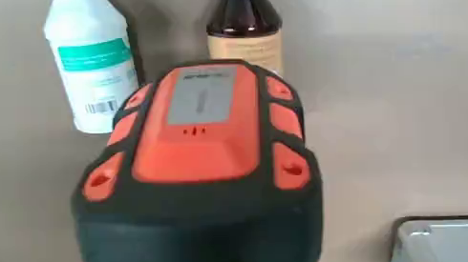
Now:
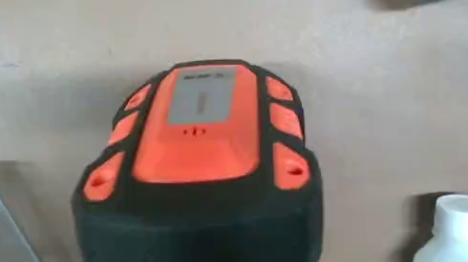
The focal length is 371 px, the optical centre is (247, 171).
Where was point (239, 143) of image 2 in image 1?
moved
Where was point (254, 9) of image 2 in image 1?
out of view
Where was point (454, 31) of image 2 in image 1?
out of view
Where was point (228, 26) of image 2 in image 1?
out of view
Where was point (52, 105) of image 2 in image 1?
out of view
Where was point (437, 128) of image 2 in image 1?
out of view
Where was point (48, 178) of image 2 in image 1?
out of view
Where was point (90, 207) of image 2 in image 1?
on the gripper
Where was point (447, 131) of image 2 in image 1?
out of view
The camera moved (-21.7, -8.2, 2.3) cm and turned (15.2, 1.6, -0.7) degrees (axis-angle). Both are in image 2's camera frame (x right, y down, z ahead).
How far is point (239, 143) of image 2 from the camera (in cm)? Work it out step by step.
In image 1: it moved, so can't triangulate
Depth ≈ 9.2 cm
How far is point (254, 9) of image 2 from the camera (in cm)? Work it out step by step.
In image 1: out of view, so can't triangulate
Depth ≈ 18.6 cm
